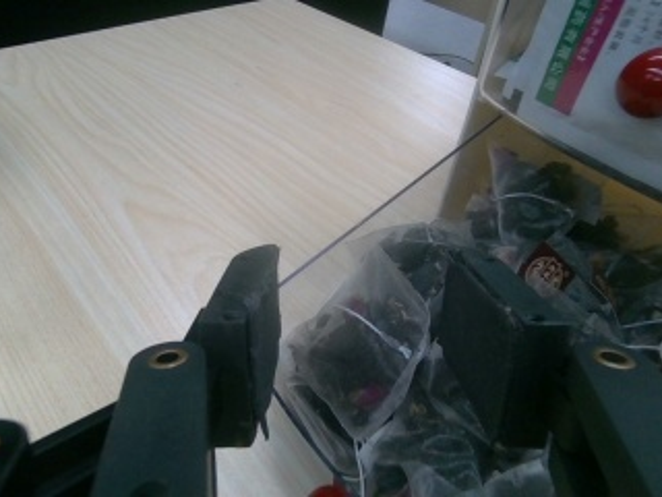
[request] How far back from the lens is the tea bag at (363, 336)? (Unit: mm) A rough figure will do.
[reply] 140 mm
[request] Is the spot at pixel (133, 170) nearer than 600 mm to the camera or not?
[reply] yes
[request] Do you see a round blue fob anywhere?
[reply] no
